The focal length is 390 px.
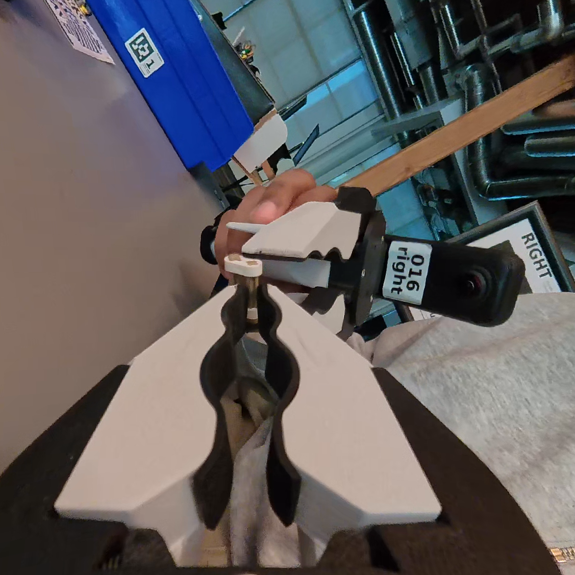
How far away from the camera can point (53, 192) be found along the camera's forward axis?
202 millimetres

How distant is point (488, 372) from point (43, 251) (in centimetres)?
27.9

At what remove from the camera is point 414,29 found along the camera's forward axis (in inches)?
196.37

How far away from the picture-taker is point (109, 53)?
45.0 cm

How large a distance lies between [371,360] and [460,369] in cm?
9.8

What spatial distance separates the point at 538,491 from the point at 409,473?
190 mm

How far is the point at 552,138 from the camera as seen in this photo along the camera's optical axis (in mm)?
2949

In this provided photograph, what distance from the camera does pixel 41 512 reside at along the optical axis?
0.057 m

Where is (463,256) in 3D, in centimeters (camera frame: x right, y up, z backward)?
(10.4, 1.6, -25.1)

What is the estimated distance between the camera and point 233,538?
19.2 cm

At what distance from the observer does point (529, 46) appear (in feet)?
9.682

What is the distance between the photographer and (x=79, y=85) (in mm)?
315

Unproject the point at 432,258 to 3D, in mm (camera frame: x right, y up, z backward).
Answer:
(91, 16, -266)

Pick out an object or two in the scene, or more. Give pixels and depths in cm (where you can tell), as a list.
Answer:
- tan axle [251, 302]
- white connector [242, 265]: 14.1 cm
